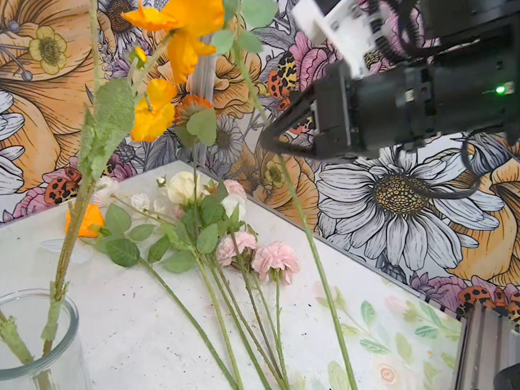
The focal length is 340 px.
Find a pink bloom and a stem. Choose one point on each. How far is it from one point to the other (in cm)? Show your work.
Pink bloom: at (274, 258), depth ≈ 56.3 cm
Stem: at (142, 260), depth ≈ 55.8 cm
Gap in the image plane ≈ 21.5 cm
Depth gap = 56.3 - 55.8 = 0.5 cm
Distance = √(gap in the image plane² + depth gap²) = √(21.5² + 0.5²) = 21.5 cm
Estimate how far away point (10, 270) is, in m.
0.506
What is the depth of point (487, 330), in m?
0.608
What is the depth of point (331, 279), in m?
0.632
